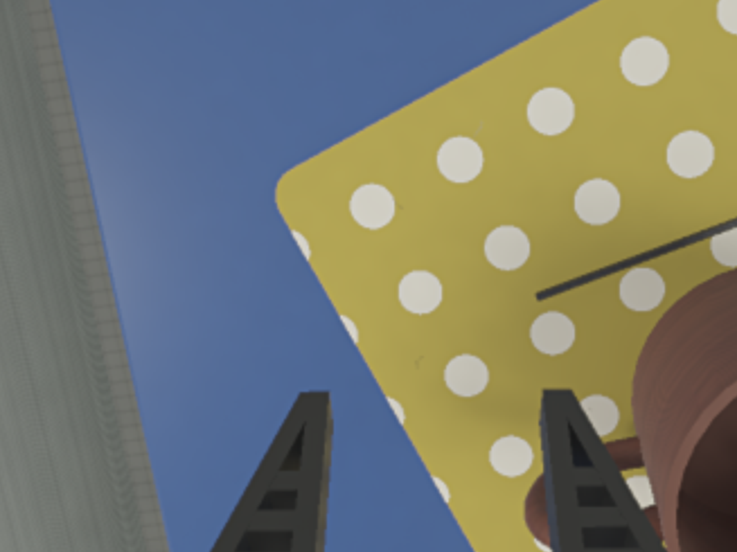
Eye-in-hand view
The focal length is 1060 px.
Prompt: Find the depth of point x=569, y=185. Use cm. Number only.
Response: 32.6

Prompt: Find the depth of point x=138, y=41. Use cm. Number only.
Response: 33.7

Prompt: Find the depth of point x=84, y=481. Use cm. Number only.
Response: 106.0

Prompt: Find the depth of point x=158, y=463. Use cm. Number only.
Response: 36.8

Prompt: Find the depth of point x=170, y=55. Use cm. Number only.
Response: 33.6

